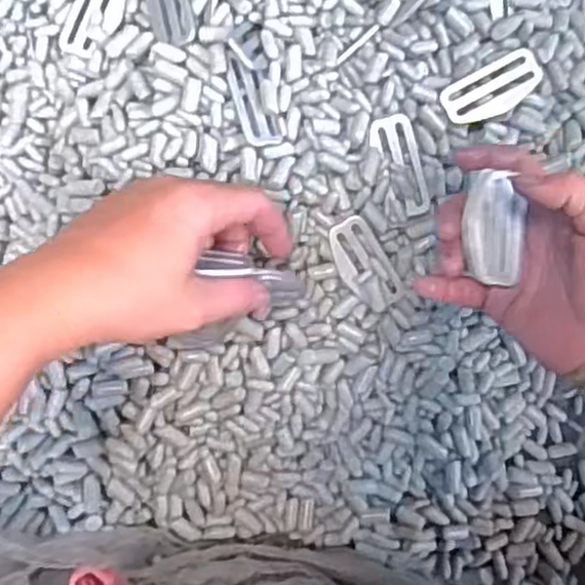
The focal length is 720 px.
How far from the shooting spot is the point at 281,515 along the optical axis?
1.555 feet

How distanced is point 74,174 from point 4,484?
0.198 meters

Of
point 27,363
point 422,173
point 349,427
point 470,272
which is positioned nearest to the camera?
point 27,363

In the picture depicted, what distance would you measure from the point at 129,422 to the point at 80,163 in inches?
6.09

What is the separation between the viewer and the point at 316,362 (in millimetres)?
436

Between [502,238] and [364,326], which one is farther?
[364,326]

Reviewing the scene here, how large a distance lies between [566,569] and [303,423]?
0.197 metres

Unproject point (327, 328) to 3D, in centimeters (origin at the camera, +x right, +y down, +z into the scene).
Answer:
(2.2, 2.1, 43.5)

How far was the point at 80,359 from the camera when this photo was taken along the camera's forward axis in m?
0.442

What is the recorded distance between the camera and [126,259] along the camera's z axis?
316 mm

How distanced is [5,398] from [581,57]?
1.177 feet

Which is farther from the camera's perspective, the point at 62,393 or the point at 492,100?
the point at 62,393

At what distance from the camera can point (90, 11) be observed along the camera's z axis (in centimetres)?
42.2

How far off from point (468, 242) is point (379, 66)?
116 mm

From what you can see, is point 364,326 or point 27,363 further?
point 364,326

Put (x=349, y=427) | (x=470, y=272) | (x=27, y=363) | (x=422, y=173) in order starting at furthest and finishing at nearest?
(x=349, y=427)
(x=422, y=173)
(x=470, y=272)
(x=27, y=363)

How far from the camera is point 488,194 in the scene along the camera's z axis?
0.369m

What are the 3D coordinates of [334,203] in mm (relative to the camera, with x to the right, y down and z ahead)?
(24, -51, 411)

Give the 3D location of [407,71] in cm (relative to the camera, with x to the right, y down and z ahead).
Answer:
(6.7, -12.9, 40.8)

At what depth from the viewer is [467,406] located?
17.86 inches

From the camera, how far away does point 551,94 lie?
0.413 m

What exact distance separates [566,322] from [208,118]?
0.219 m

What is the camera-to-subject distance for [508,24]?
16.01 inches
